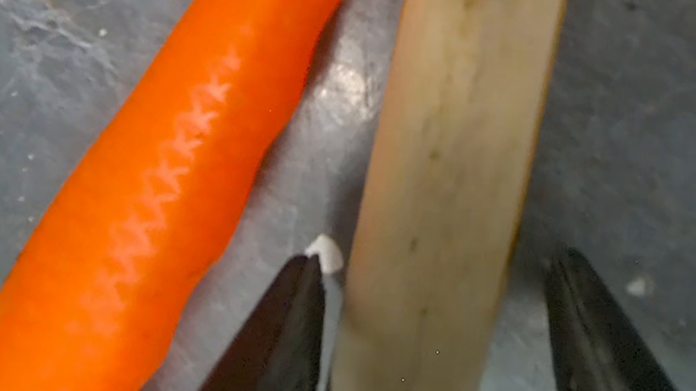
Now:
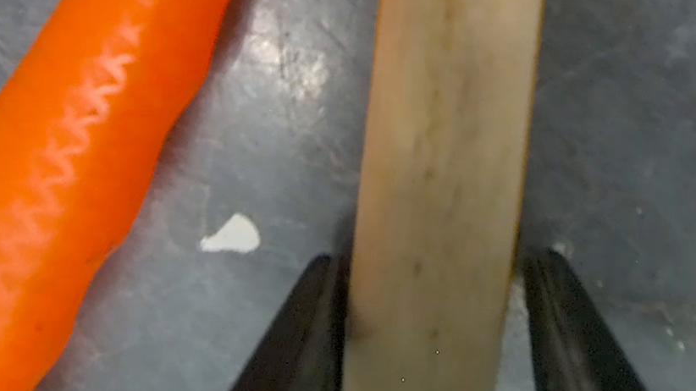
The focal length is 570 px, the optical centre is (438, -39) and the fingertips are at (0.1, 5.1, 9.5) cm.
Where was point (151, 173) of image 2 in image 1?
[247, 193]
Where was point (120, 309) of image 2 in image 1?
[212, 322]
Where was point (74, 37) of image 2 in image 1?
[183, 65]
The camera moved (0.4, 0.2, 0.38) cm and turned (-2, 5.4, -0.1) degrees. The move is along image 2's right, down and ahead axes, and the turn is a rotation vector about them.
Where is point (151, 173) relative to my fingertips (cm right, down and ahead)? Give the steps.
Match in image 1: (247, 193)
Lens distortion: small
Without the rotation = (247, 193) rotated by (2, -5.4, 0.1) degrees = (188, 178)
Parallax in x = 188 − 151 = 37 px
Pixels from centre = 188 − 438 = -250 px
Depth = (focal length × move right − pixels from centre × move ahead) ÷ parallax = (570 × 0.4 − (-250) × 0.38) ÷ 37 = (228 − (-95)) ÷ 37 = 323 ÷ 37 = 8.7 cm
Right of the camera ≈ -4.4 cm
Down from the camera ≈ 3.0 cm
From the fingertips = (right, down, depth) − fingertips = (-4.4, 3.0, 8.7) − (0.1, 5.1, 9.5) = (-4.5, -2.1, -0.8) cm
Between the fingers? no
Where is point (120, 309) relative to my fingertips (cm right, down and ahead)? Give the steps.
Match in image 1: (212, 322)
Lens distortion: small
Without the rotation = (212, 322) rotated by (2, -5.4, 0.1) degrees = (152, 309)
Parallax in x = 152 − 120 = 32 px
Pixels from centre = 152 − 438 = -286 px
Depth = (focal length × move right − pixels from centre × move ahead) ÷ parallax = (570 × 0.4 − (-286) × 0.38) ÷ 32 = (228 − (-108.68)) ÷ 32 = 336.68 ÷ 32 = 10.5 cm
Right of the camera ≈ -5.9 cm
Down from the camera ≈ 6.0 cm
From the fingertips = (right, down, depth) − fingertips = (-5.9, 6.0, 10.5) − (0.1, 5.1, 9.5) = (-6.0, 0.9, 1.0) cm
Between the fingers? no
